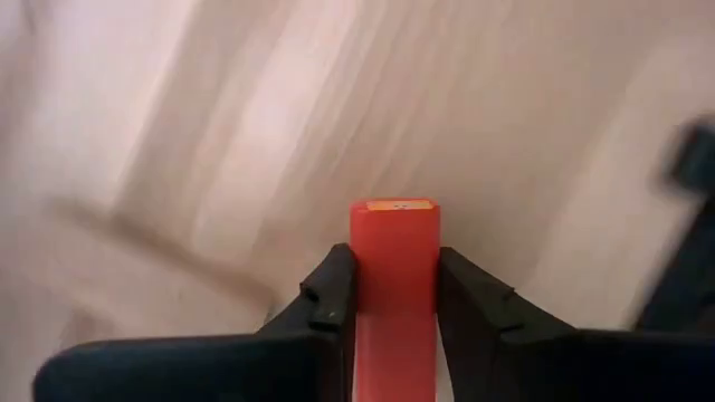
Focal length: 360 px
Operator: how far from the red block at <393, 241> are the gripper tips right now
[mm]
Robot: 19
